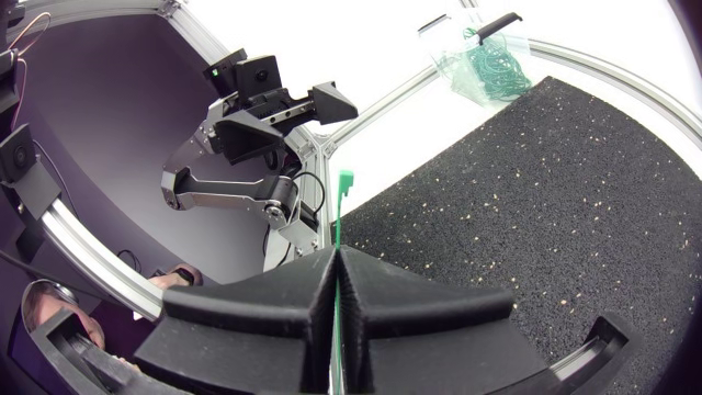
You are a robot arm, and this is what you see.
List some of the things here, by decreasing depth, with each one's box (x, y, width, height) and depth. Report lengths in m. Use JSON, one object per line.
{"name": "green zip tie bundle", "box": [463, 27, 69, 75], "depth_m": 0.374}
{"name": "clear plastic bag", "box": [419, 9, 113, 96], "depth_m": 0.371}

